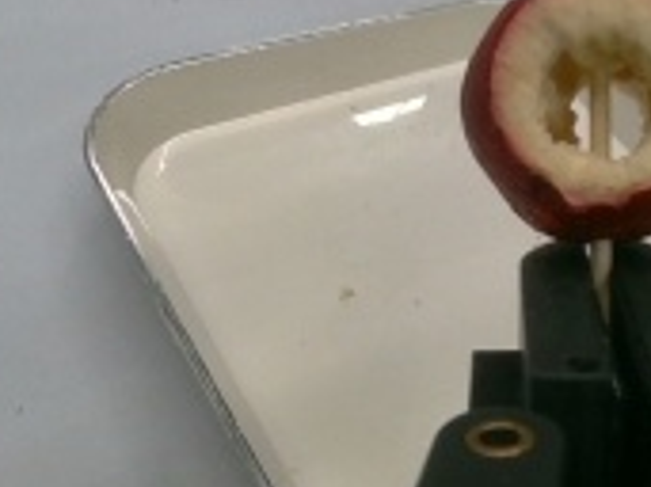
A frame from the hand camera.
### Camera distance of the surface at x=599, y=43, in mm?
84 millimeters

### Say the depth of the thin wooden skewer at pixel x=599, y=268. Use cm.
9.2 centimeters

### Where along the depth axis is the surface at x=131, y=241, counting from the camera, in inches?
7.3 inches

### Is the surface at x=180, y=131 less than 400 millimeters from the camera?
yep

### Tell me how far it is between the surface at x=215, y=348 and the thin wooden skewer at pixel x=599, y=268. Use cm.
11.0 centimeters

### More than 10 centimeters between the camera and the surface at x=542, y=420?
nope

